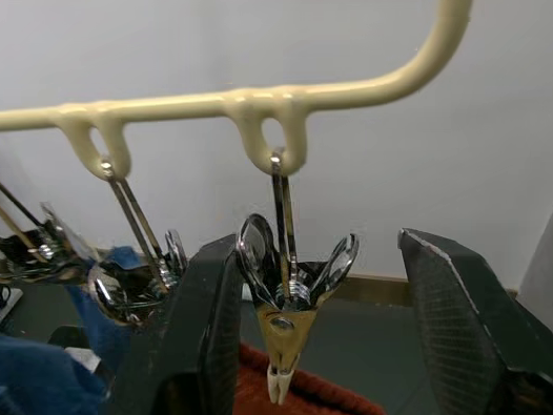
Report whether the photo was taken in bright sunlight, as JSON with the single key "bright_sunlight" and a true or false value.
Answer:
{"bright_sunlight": false}
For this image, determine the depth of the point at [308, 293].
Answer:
10.8 cm or so.
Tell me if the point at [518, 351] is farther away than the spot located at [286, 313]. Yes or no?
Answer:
no
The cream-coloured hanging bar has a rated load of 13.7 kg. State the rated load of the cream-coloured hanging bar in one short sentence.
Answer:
The bar's rated load is 13.7 kg.
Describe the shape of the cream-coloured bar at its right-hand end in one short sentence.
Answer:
It curves smoothly upwards at its right-hand end.
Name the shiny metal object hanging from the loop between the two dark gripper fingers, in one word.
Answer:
Clip
